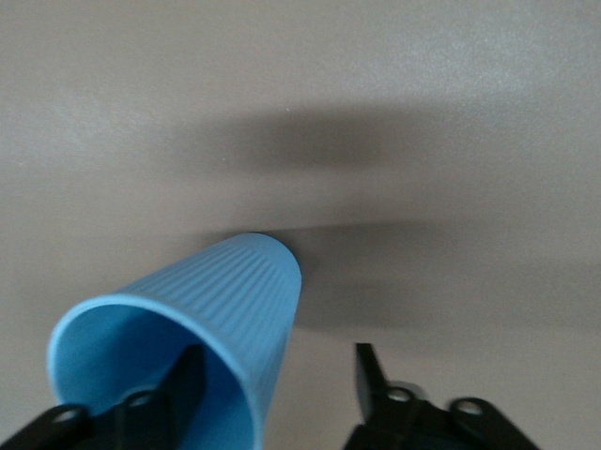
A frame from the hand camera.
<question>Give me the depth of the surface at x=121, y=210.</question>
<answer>About 0.236m</answer>
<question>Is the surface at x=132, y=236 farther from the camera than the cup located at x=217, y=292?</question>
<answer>Yes</answer>
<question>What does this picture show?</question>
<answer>A light blue ridged cup lies on its side on a plain greyish-beige surface, with one black gripper finger reaching into its open end and the other outside it.</answer>
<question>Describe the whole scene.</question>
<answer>A light blue cup with ridged sides lies on a smooth, plain greyish-beige surface, its open end facing the lower left. Two black gripper fingers come in from the bottom edge, one of them overlapping the cup's opening. Soft shadows fall across the surface beyond the cup, and nothing else is on it.</answer>
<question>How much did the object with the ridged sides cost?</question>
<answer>Can't tell from the photo.</answer>
